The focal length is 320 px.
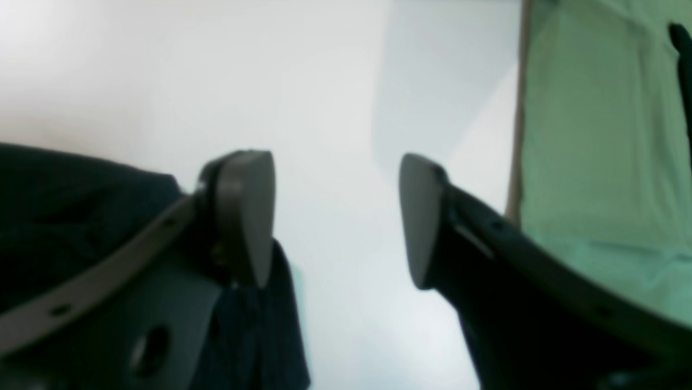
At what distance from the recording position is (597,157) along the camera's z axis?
361 mm

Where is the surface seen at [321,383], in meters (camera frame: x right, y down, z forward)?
(-0.017, 0.130, 0.219)

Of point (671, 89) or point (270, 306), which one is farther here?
point (671, 89)

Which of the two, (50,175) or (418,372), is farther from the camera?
(418,372)

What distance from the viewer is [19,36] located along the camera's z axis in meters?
0.18

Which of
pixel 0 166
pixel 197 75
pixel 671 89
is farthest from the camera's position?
pixel 671 89

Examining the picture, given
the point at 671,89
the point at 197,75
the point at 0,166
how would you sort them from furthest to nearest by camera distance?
the point at 671,89 → the point at 197,75 → the point at 0,166

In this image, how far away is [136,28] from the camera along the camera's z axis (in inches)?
8.15

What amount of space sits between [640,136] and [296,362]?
1.549 ft

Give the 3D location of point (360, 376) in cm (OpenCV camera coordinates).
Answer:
(1.1, 13.1, 23.0)

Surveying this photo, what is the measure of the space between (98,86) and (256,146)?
0.332 feet

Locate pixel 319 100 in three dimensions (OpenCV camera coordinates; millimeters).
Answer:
(-21, -72, 247)

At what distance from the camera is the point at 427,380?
0.25 metres

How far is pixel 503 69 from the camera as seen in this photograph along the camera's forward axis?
1.064ft

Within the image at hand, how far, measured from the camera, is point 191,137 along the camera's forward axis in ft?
0.69

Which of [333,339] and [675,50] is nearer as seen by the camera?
[333,339]

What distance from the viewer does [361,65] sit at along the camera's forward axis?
26.5 cm

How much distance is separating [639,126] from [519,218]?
0.808 feet

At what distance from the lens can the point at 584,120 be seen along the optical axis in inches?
14.19

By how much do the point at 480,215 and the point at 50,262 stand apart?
0.21 metres

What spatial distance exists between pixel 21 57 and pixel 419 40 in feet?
0.93

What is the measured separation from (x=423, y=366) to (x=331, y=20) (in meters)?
0.28

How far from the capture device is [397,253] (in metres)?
0.25
